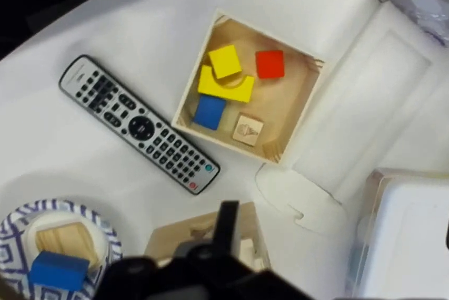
Can you estimate how wide the blue block near (58, 271) actually is?
a. 83 mm b. 18 mm c. 9 mm d. 39 mm

d

Estimate the physical length of the remote near (88, 84) from the picture.
a. 206 mm b. 109 mm

a

